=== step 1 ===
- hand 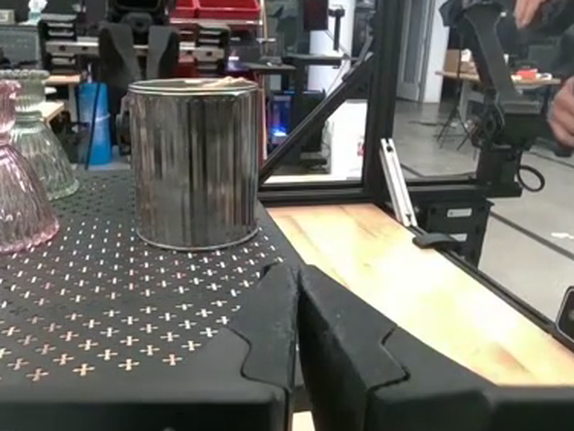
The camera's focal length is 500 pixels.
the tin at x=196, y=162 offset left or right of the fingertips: left: 1.6 inches
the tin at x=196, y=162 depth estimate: 10.4 inches
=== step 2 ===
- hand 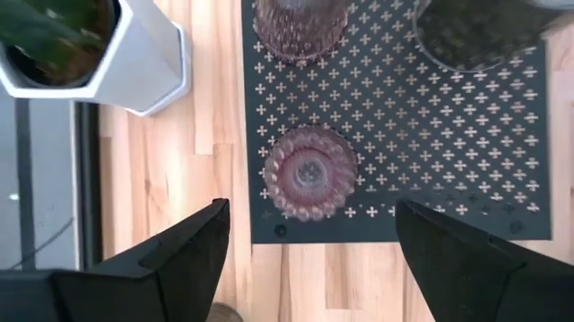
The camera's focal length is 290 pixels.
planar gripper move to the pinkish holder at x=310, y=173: left: 0.0 inches / up: 0.2 inches
